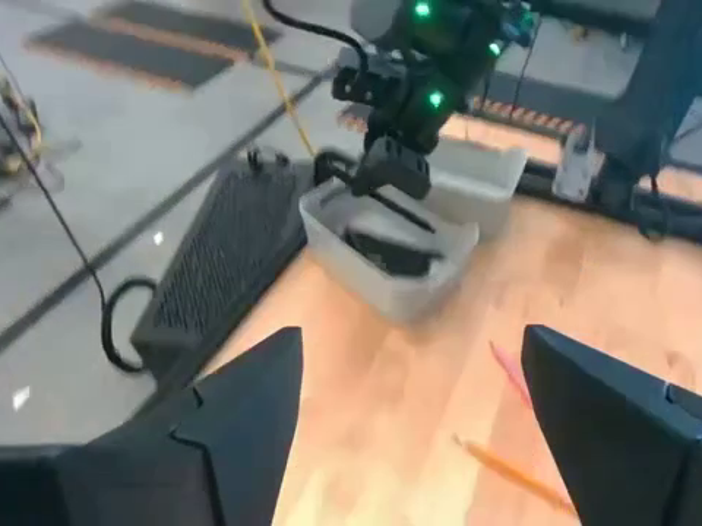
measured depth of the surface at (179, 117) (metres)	2.58
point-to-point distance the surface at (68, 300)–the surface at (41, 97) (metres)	1.67
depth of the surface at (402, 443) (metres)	0.46
